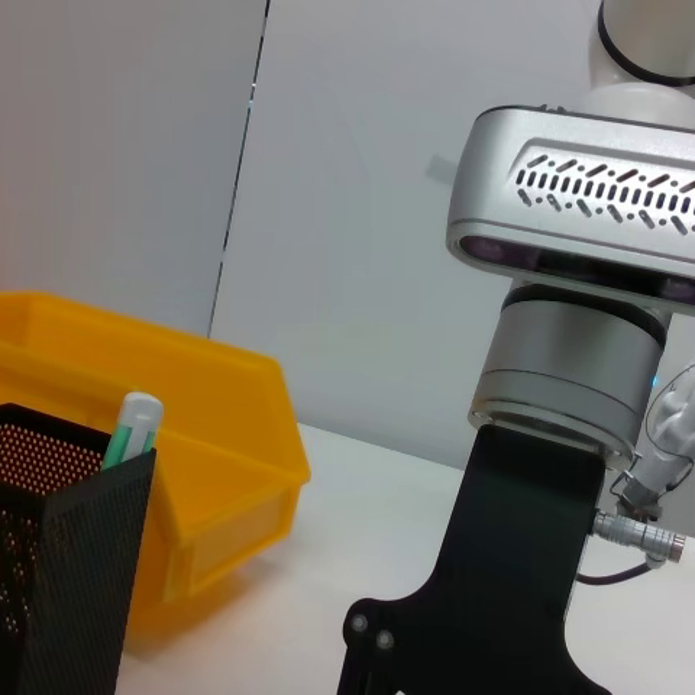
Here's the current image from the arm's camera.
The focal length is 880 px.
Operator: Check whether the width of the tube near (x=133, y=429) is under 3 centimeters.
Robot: yes
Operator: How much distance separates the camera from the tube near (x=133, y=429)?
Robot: 13.0 inches
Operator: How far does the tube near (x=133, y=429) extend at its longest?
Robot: 1.0 inches
